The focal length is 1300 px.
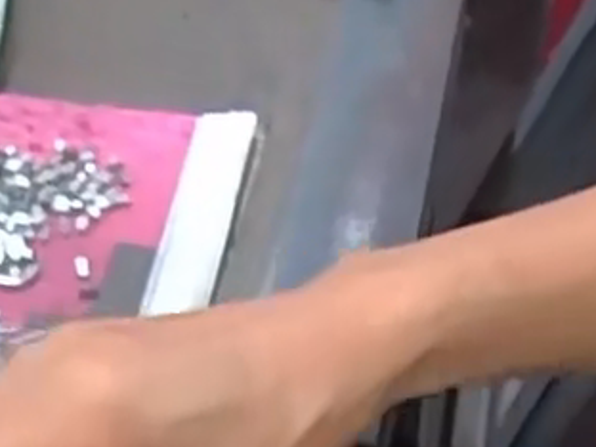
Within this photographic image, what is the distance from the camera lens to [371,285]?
359 mm

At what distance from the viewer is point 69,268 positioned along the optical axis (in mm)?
453

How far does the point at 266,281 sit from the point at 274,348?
133 mm

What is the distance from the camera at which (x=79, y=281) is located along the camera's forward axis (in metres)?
0.45

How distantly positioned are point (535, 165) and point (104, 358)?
763 mm

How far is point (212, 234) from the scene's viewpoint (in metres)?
0.46

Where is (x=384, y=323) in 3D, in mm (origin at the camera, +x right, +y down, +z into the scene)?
(23, 27, 345)

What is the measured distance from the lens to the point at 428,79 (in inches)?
20.10

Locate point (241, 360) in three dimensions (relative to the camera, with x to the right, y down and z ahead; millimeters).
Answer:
(-14, 35, 332)

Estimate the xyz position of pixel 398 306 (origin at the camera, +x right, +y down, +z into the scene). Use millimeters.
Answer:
(27, 22, 350)

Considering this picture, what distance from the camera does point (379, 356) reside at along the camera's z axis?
1.115ft

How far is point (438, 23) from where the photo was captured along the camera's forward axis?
533 mm

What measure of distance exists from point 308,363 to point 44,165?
184mm

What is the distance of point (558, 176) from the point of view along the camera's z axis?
41.01 inches

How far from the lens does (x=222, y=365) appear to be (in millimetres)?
330
